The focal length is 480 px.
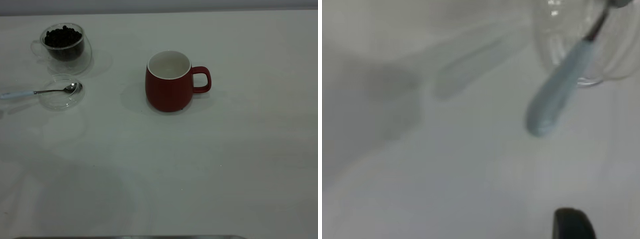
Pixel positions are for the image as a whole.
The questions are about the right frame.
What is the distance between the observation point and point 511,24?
223 millimetres

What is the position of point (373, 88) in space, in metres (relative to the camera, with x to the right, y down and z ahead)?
(-0.040, -0.012, 0.181)

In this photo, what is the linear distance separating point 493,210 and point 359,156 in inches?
3.57

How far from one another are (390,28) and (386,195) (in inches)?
2.66

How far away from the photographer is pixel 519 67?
23.5 centimetres

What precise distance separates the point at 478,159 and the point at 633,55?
13.5cm

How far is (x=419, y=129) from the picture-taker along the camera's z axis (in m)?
0.201

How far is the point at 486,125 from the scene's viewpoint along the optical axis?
0.752 feet

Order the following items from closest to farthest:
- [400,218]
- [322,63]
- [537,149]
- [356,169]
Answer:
[322,63], [356,169], [400,218], [537,149]

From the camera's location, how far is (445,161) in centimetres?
21.7

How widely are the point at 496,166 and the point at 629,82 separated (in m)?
0.121

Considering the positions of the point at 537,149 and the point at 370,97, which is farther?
the point at 537,149

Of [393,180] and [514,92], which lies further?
[514,92]

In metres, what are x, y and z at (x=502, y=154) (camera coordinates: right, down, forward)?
(0.011, 0.018, 0.243)

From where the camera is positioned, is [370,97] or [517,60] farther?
[517,60]

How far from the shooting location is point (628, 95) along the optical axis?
316 millimetres

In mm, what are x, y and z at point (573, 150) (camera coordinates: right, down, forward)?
(55, 19, 289)

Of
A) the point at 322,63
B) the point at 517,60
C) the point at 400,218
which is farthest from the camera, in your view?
the point at 517,60

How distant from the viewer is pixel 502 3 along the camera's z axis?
8.49 inches

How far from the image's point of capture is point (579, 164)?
0.978 feet

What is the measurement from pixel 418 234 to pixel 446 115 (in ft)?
0.183

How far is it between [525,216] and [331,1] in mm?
163

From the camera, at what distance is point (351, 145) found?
0.593 ft
